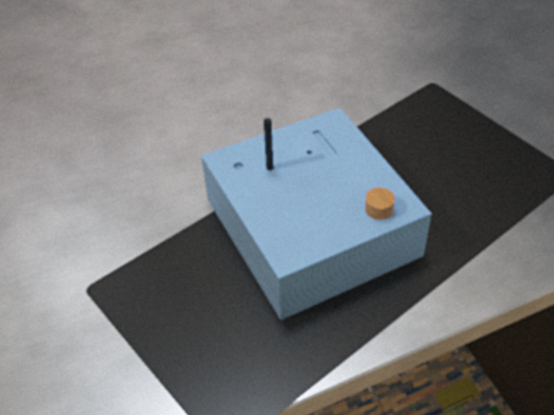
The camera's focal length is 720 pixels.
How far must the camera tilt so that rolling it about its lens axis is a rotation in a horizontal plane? 42°
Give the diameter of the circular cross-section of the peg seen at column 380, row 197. 1 inch
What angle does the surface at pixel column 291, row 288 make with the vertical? 0°
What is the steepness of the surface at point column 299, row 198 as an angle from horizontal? 0°
